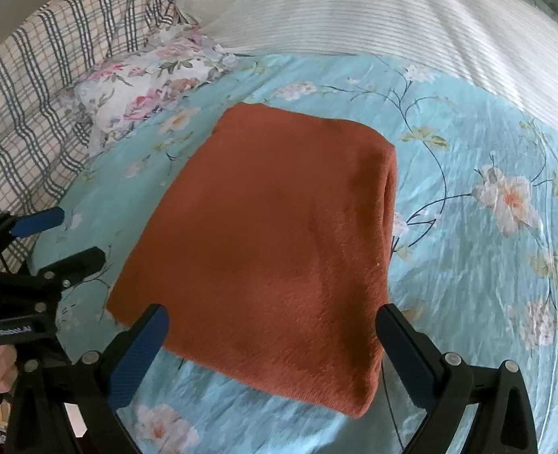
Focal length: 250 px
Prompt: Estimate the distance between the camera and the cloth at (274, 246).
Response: Estimated at 18.0 centimeters.

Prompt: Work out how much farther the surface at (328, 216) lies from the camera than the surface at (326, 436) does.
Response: The surface at (328, 216) sits 6.7 centimeters further back.

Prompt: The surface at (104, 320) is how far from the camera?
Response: Somewhere near 19.1 centimeters.

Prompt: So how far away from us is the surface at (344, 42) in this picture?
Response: 39.0 centimeters.

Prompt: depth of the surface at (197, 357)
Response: 14.6 centimeters, roughly.

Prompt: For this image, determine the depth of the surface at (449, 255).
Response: It's roughly 18.6 centimeters from the lens.

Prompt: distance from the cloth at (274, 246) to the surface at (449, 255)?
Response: Roughly 16.1 centimeters in a straight line.

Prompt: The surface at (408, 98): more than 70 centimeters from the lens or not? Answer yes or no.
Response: no

